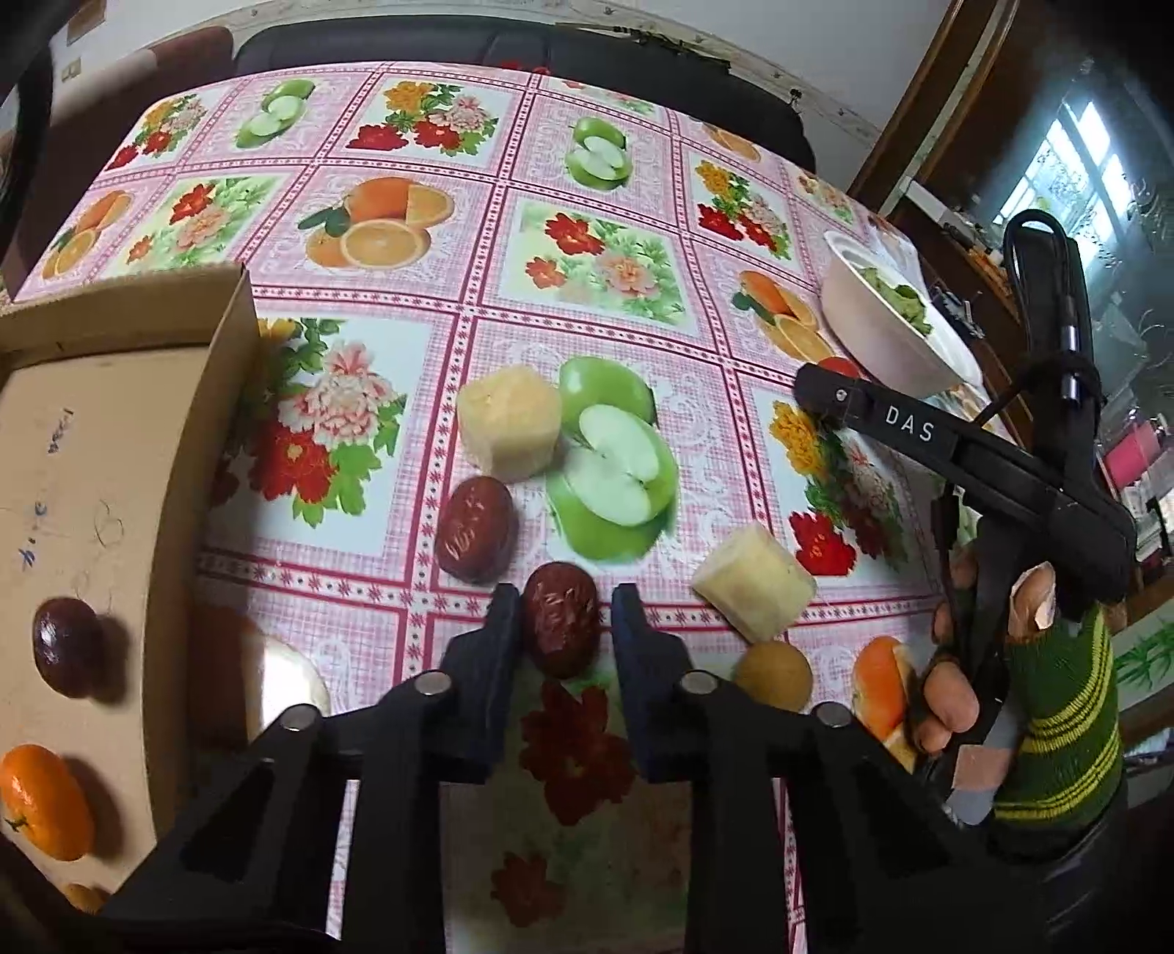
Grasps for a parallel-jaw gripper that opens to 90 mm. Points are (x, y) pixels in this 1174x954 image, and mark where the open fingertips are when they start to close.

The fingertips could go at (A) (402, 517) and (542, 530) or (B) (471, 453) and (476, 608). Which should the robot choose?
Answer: A

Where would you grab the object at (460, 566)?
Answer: [[385, 536], [555, 528]]

